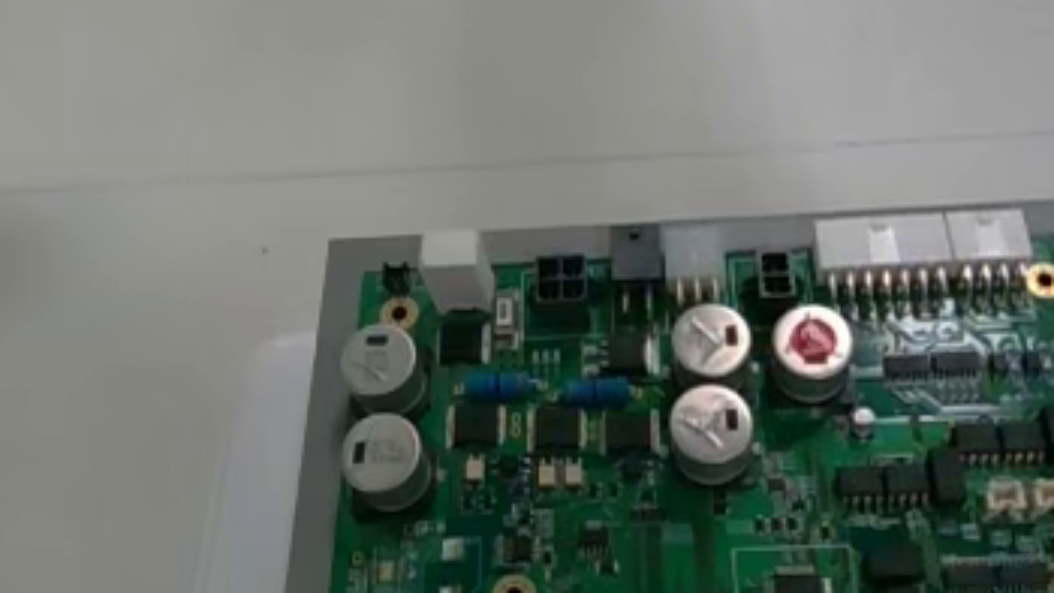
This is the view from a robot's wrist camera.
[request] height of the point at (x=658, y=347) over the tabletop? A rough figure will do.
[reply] It's 0.14 meters up.
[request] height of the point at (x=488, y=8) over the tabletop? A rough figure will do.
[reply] Its height is 0.00 meters.
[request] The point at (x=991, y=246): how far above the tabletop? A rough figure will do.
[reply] Its height is 0.15 meters.
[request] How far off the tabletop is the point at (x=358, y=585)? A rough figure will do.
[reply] Its height is 0.13 meters.
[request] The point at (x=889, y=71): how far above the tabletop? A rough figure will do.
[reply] It's 0.00 meters up.
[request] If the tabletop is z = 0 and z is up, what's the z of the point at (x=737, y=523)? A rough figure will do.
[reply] It's 0.13 meters up.
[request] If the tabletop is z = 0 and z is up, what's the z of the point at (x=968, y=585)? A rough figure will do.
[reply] Its height is 0.14 meters.
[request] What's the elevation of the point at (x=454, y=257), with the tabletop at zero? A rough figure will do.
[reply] Its height is 0.16 meters.
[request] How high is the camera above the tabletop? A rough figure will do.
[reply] It's 0.39 meters up.
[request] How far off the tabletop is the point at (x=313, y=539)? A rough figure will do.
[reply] It's 0.13 meters up.
